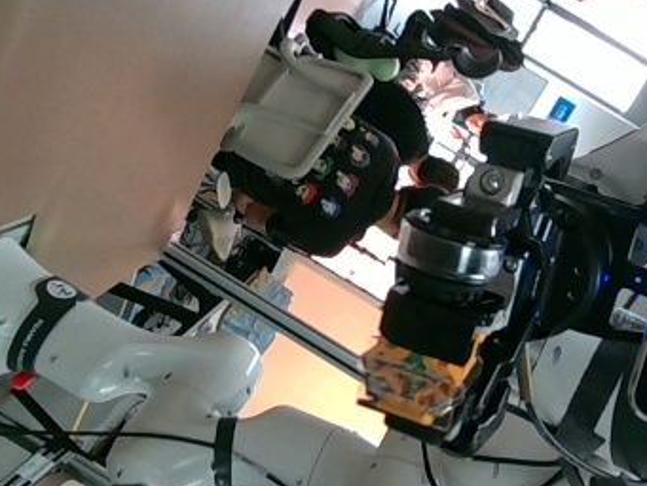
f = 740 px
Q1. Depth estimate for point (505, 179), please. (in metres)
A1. Close to 0.328 m.

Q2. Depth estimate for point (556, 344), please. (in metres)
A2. Close to 0.417 m.

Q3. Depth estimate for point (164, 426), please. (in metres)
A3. Close to 0.924 m.

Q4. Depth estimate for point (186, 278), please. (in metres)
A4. Close to 1.770 m.

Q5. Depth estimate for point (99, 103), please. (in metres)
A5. Close to 1.081 m.

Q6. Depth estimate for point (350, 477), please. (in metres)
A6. Close to 0.826 m.

